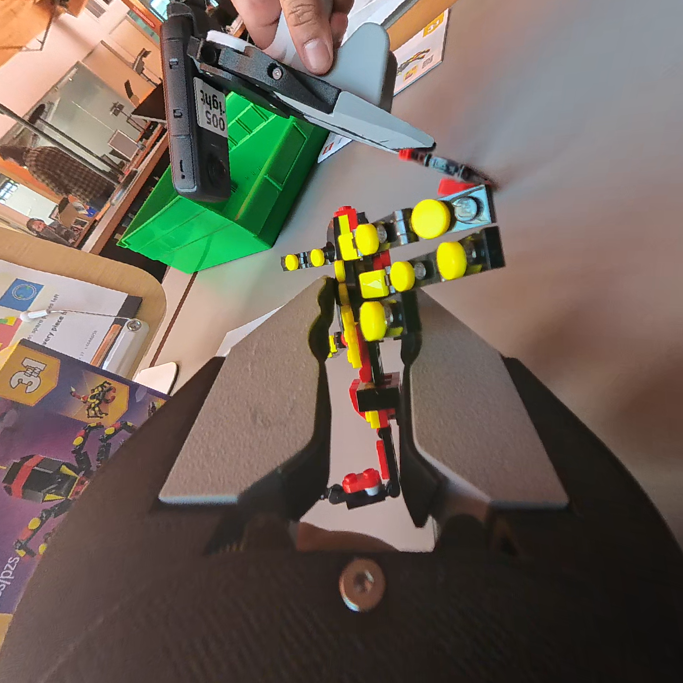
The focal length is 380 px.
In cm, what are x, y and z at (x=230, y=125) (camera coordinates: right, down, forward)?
(-15.6, -31.0, 53.6)

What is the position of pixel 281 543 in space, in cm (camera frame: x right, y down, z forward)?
(-0.9, 3.0, 6.0)

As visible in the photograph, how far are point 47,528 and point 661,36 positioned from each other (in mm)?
449

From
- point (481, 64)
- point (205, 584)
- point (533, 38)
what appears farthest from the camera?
point (481, 64)

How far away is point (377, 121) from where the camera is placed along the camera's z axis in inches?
8.66

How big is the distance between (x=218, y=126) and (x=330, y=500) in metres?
0.270

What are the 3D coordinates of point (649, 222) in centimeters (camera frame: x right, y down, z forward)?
(12.4, -4.8, 14.3)

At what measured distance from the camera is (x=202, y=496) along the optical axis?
0.222 feet

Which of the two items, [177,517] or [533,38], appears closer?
[177,517]

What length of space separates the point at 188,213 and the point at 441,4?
0.350 metres

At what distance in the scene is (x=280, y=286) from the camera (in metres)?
0.362

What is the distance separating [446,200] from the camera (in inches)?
3.03

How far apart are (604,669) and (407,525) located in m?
0.128

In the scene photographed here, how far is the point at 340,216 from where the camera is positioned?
132 millimetres

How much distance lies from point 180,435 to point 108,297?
381mm

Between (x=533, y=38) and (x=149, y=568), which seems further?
(x=533, y=38)

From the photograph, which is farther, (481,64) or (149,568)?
(481,64)

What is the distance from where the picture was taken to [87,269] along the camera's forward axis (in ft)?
1.333

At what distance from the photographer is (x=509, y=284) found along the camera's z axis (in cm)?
17.9

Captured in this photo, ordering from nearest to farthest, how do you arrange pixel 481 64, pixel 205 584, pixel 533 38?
pixel 205 584, pixel 533 38, pixel 481 64

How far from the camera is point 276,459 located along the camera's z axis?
0.238ft

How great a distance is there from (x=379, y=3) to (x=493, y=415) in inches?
20.01

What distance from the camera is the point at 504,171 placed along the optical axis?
21.4 centimetres
